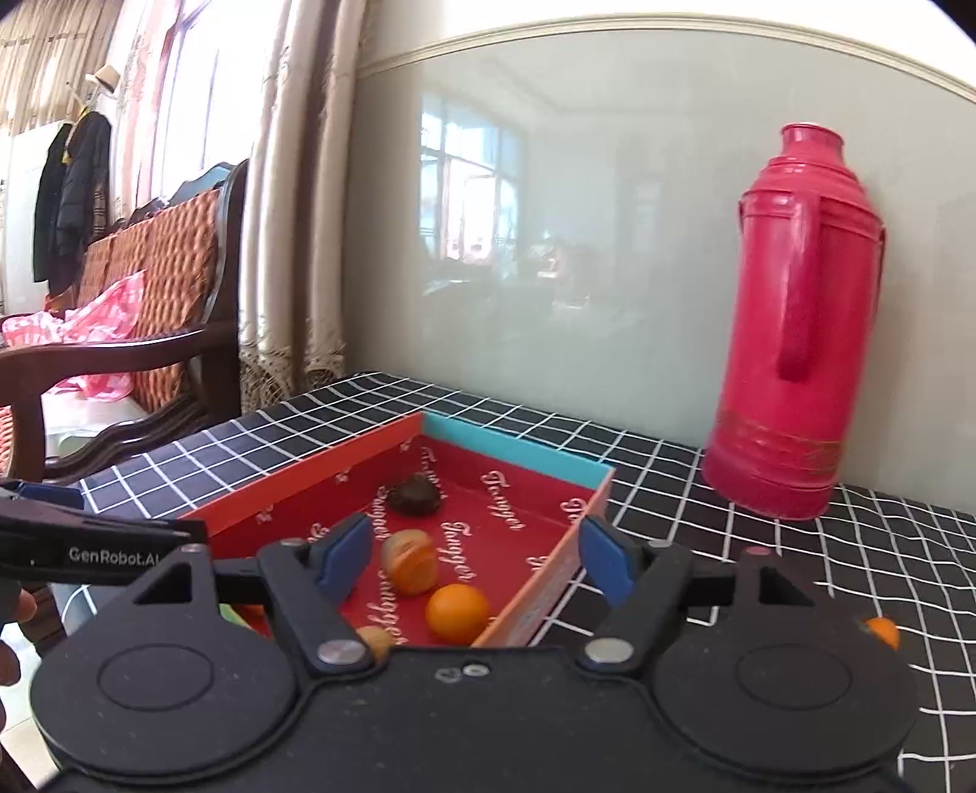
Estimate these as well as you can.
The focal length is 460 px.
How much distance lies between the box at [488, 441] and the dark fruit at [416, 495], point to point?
Approximately 3 inches.

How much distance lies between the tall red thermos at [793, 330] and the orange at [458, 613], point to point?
Approximately 12 inches.

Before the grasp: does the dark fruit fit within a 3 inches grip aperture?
Yes.

